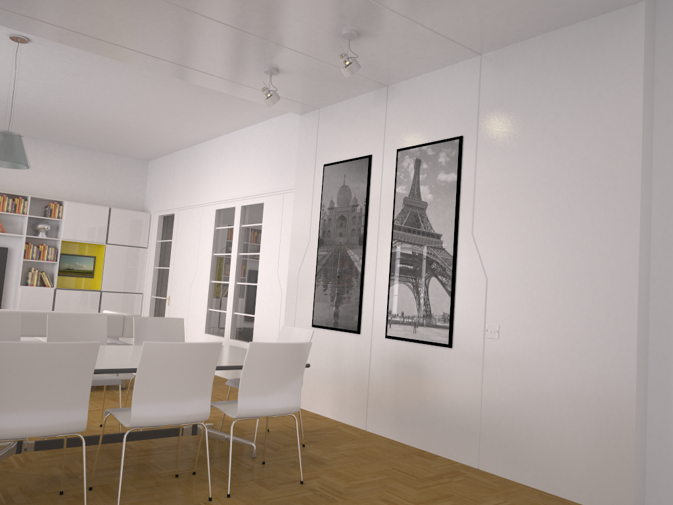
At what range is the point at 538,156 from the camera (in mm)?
4348

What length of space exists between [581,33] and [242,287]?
526 cm

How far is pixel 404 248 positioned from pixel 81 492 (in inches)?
125

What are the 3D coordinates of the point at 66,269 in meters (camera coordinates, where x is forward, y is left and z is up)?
(10.04, 4.65, -0.50)

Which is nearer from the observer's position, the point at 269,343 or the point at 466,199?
the point at 269,343

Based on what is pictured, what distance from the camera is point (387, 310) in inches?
213

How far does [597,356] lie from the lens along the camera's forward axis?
3.84 meters

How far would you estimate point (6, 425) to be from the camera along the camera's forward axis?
2.78m

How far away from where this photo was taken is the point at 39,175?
9.90 metres

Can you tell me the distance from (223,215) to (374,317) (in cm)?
383

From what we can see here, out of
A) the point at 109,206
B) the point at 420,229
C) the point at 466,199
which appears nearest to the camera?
the point at 466,199

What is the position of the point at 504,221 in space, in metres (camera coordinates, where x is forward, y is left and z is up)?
(4.52, -1.30, 0.15)

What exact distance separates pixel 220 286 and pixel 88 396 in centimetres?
541

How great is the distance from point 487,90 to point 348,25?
49.6 inches

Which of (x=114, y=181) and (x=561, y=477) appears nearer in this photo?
(x=561, y=477)

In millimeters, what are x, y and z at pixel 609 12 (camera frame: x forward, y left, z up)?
(4036, -1891, 1575)

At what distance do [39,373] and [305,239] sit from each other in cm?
392

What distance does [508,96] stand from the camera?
4619 mm

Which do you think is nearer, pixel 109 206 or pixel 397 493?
pixel 397 493

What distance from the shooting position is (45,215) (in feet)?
32.1

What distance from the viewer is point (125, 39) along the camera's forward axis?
5.08m

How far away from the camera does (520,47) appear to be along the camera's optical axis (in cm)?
458

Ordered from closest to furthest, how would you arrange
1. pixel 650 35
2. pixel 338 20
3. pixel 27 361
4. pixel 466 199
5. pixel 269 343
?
pixel 27 361 → pixel 269 343 → pixel 650 35 → pixel 338 20 → pixel 466 199
